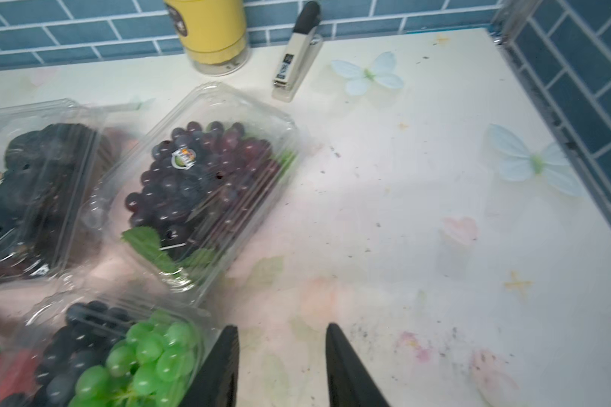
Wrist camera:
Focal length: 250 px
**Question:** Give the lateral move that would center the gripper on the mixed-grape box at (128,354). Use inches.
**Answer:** left: 4.3 in

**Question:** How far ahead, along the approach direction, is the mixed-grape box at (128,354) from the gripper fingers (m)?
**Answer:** 0.055 m

